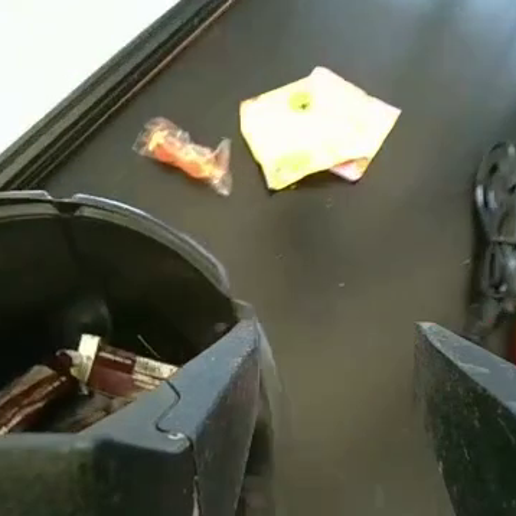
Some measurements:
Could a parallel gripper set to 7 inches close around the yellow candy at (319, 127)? yes
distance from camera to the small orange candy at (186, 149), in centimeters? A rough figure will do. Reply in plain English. Looking through the camera, the small orange candy at (186, 149) is about 34 centimeters away.
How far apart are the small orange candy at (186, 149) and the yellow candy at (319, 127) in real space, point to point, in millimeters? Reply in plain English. The distance of the small orange candy at (186, 149) from the yellow candy at (319, 127) is about 99 millimeters.
